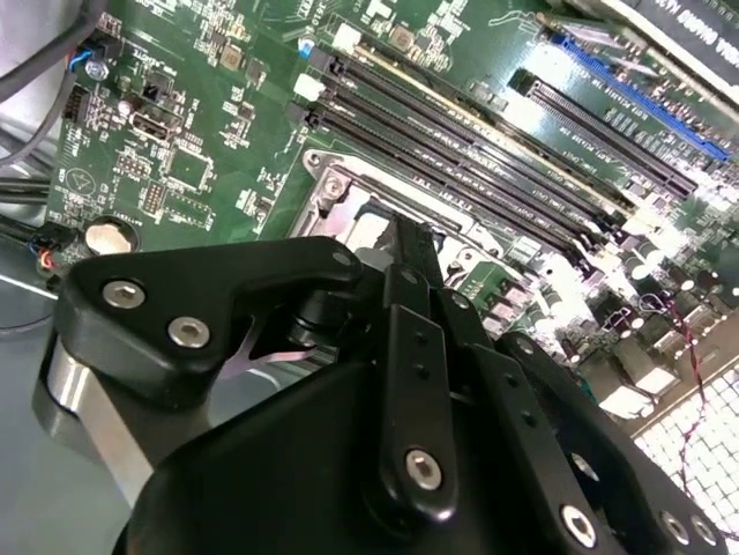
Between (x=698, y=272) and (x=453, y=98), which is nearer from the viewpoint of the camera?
(x=453, y=98)

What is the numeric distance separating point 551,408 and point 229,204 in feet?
0.514

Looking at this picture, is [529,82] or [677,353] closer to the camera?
[529,82]

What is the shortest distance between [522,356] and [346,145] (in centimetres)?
11.6

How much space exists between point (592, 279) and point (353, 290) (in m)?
0.141

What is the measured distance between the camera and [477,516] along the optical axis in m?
0.069

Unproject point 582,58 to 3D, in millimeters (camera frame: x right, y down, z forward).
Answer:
(77, -78, 163)

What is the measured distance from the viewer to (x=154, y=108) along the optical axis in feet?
0.579

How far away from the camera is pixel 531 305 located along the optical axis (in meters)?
0.237

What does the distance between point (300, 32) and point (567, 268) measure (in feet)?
0.527

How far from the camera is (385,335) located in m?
0.091

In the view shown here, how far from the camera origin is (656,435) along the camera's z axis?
230 mm

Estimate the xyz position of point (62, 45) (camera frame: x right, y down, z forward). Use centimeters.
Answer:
(-9.7, -7.3, 14.4)

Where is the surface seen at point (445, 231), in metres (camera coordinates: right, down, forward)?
(0.035, -0.019, 0.207)

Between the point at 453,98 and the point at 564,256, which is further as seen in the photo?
the point at 564,256

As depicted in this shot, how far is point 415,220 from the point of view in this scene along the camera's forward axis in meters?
0.202

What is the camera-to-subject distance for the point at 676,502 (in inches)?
3.30

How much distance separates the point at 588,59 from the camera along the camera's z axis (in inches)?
6.38

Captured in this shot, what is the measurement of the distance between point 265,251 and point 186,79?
0.370 ft

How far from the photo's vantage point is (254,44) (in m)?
0.168

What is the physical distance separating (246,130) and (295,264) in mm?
107

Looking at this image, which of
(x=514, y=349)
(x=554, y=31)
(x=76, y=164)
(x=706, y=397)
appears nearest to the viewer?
(x=514, y=349)

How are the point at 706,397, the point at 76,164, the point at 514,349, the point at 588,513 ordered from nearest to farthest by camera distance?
the point at 588,513, the point at 514,349, the point at 76,164, the point at 706,397
